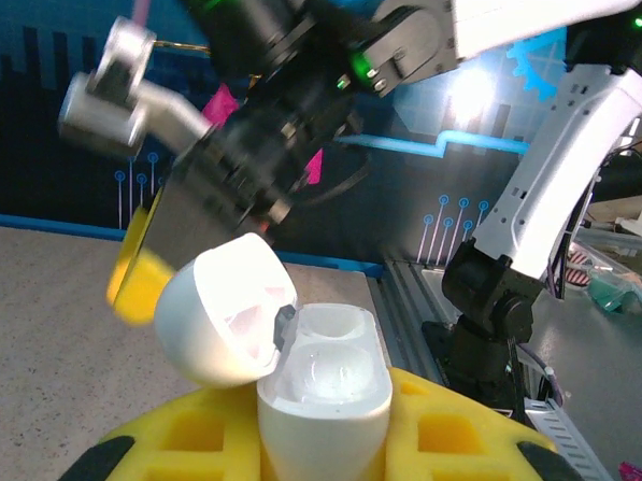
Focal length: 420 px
**hey which is further back, the case at pixel (324,388) or the surface at (132,137)
Options: the case at pixel (324,388) | the surface at (132,137)**
the surface at (132,137)

**What's the range from the camera to the surface at (412,424)?
Options: 36mm | 65mm | 117mm | 210mm**
65mm

**How far into the scene is the surface at (119,330), counting from the camera?
Options: 211mm | 459mm**
459mm

**Report the depth value at the surface at (285,385).
Options: 43mm | 63mm**
63mm

**camera to the surface at (556,84) distance pls
Options: 6794mm | 668mm | 1447mm | 3136mm**
668mm

**What's the camera depth reading for the surface at (74,333)?
Options: 735mm | 1219mm | 443mm | 2022mm**
443mm

**Estimate the camera's range to the surface at (617,273).
Options: 868mm | 438mm | 311mm | 617mm**
868mm

